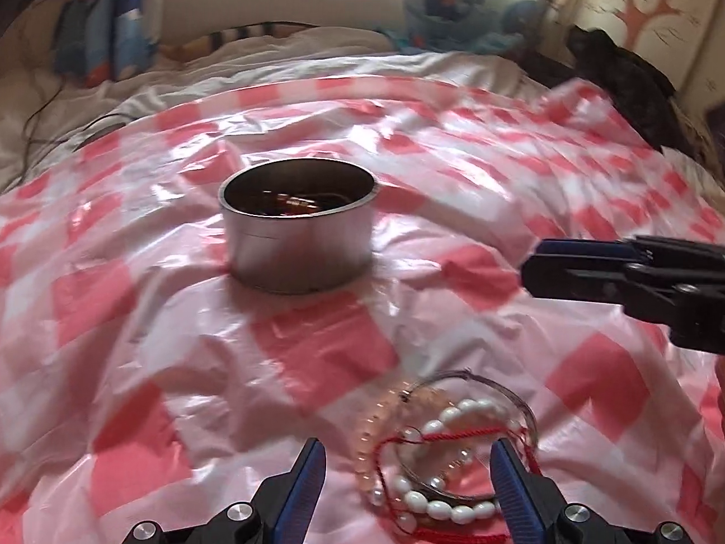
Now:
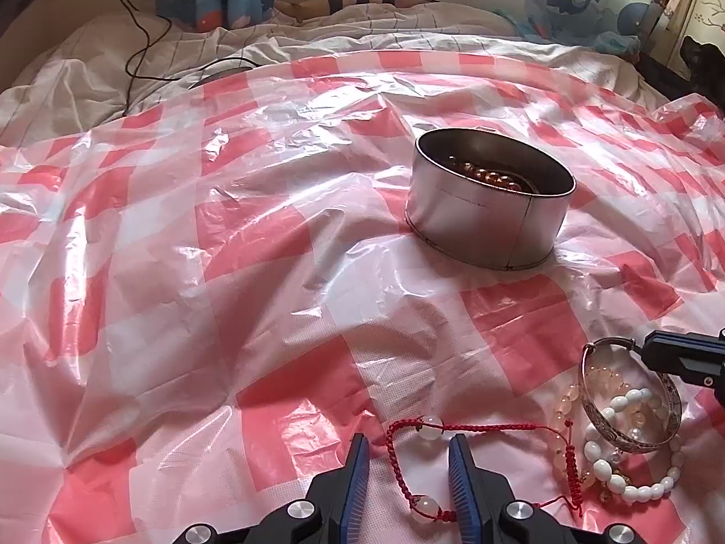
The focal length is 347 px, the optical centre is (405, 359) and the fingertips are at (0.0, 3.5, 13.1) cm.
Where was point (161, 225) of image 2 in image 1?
[30, 301]
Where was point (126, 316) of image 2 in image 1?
[9, 385]
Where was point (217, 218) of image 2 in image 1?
[69, 290]
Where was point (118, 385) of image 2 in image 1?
[9, 444]
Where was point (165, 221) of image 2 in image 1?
[34, 297]
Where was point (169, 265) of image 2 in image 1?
[33, 338]
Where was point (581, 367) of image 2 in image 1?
[387, 379]
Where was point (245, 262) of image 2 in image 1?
[85, 328]
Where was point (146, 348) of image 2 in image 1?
[24, 411]
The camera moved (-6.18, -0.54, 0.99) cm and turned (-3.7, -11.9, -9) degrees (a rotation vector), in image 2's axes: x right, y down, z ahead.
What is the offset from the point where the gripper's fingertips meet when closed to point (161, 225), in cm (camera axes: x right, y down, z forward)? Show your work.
Match in image 1: (30, 301)
Lens distortion: too large to triangulate
Depth ≈ 14.7 cm
Right of the camera ≈ -13.6 cm
Down from the camera ≈ -7.4 cm
From the fingertips = (right, down, depth) − fingertips = (-13.6, -7.4, 14.7) − (0.0, 3.5, 13.1) = (-13.6, -10.9, 1.6) cm
Between the fingers? no
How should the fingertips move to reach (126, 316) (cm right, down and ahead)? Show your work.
Match in image 1: (9, 385)
Lens distortion: too large to triangulate
Depth ≈ 12.3 cm
Right of the camera ≈ -13.1 cm
Down from the camera ≈ -2.0 cm
From the fingertips = (right, down, depth) − fingertips = (-13.1, -2.0, 12.3) − (0.0, 3.5, 13.1) = (-13.1, -5.5, -0.8) cm
Between the fingers? no
